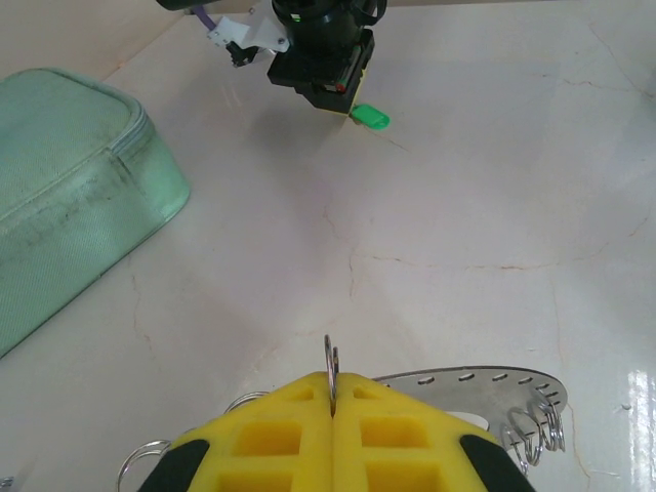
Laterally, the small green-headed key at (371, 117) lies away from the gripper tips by four centimetres to the right.
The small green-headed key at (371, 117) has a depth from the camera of forty centimetres.
